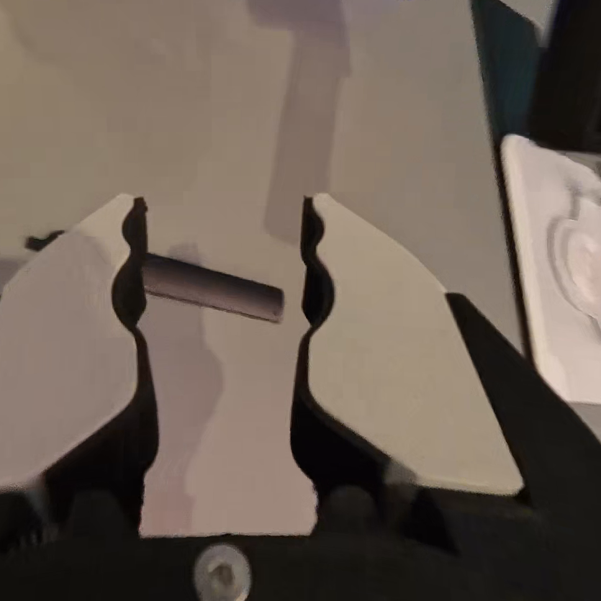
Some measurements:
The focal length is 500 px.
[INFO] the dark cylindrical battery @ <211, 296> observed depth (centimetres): 25.4
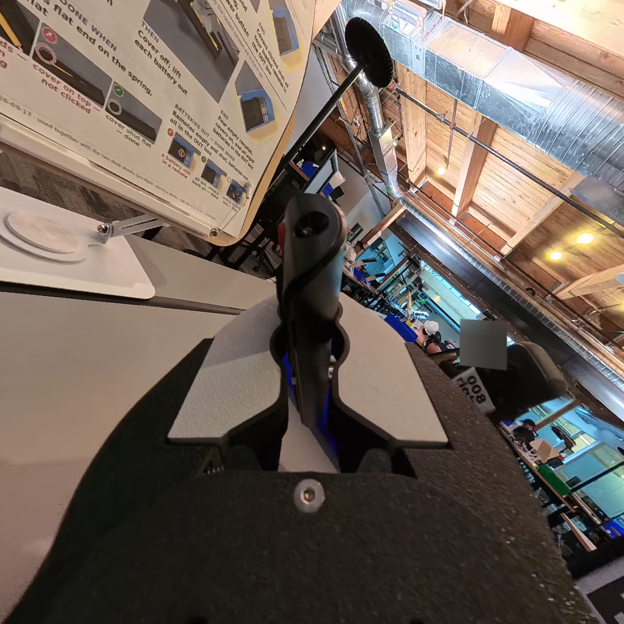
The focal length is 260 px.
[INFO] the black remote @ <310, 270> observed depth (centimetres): 8.0
